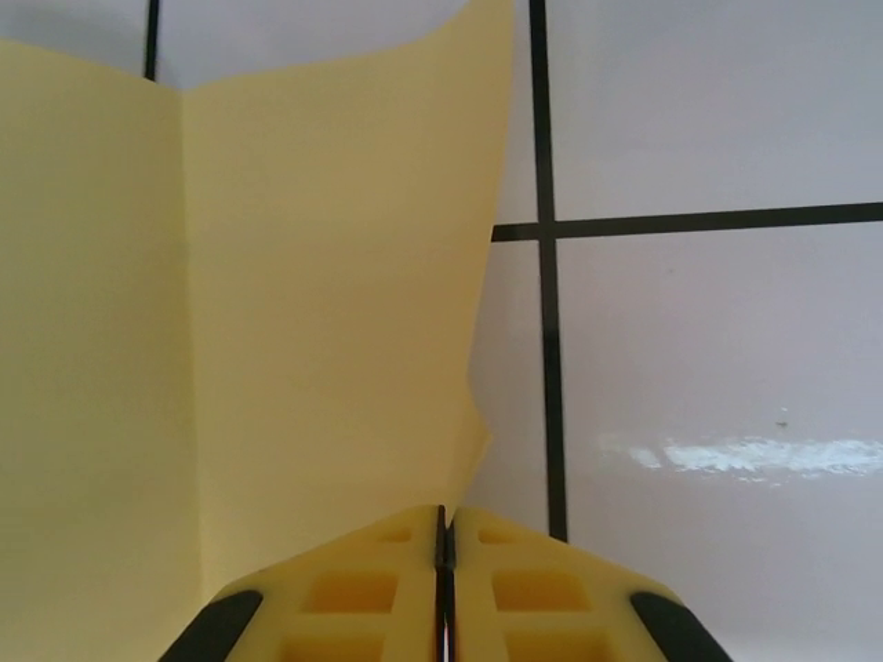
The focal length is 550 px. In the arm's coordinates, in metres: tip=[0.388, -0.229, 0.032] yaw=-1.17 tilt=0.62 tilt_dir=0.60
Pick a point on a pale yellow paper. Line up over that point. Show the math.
Pale yellow paper: pixel (345, 175)
Spot straight below the gripper: (462, 508)
Gap right in the image ≈ -0.028 m
Gap up in the image ≈ 0.077 m
Image right, in the arm's axes = (cos(yaw), sin(yaw)) = (cos(-1.17), sin(-1.17)) = (0.390, -0.921)
Image up, in the arm's axes = (-sin(yaw), cos(yaw)) = (0.921, 0.390)
Move = gap right · image right + gap up · image up = -0.028 · (0.390, -0.921) + 0.077 · (0.921, 0.390) = (0.060, 0.056) m
Goal = tip + move = (0.388, -0.229) + (0.060, 0.056) = (0.448, -0.173) m
Length of the move = √(0.060² + 0.056²) = 0.082 m
Lined up before moving (within 0.02 m)? 0.082 ≥ 0.02, so no
